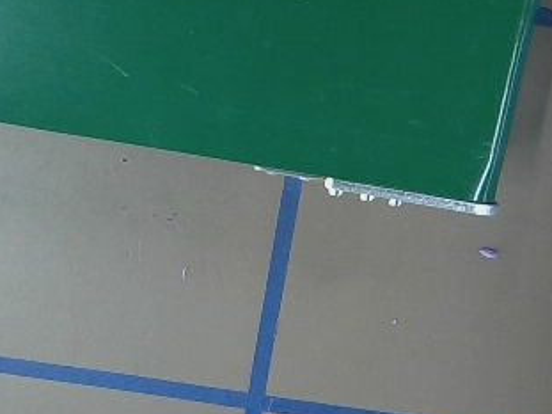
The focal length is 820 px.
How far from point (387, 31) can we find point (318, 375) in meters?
0.213

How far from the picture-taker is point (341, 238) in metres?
0.459

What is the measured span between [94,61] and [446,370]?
26.6 cm

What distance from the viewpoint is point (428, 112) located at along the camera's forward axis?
0.368 m

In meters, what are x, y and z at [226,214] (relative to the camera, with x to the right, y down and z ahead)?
(-0.028, 0.004, 0.455)

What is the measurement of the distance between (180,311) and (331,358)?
0.295ft

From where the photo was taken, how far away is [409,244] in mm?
460

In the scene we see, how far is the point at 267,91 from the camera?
0.365 m

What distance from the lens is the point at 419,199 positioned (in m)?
0.380

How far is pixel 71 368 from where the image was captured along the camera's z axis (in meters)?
0.477

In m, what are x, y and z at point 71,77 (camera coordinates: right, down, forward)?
(-0.091, -0.058, 0.362)

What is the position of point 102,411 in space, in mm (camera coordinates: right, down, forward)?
(-101, 118, 484)

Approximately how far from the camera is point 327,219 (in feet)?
1.496

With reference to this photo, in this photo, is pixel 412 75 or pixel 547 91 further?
pixel 547 91

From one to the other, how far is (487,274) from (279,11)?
7.92 inches

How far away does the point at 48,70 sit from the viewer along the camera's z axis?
0.361 m

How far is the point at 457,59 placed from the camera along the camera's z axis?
364 mm

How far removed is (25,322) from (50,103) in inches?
6.26

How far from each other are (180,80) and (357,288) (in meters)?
0.170

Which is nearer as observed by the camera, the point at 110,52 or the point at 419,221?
the point at 110,52

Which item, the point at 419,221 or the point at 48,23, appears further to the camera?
the point at 419,221
